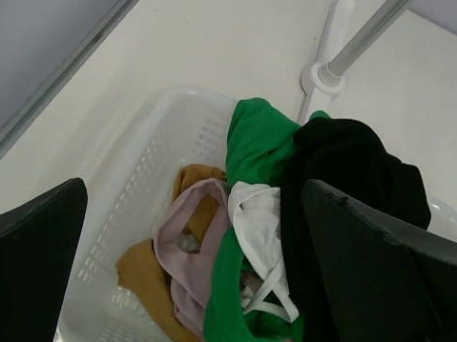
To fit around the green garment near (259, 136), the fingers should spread 6.8 centimetres.
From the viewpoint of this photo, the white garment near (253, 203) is 32.8 centimetres away.
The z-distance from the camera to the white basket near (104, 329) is 32.5 centimetres.
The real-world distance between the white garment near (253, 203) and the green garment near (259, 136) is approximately 6.9 centimetres.
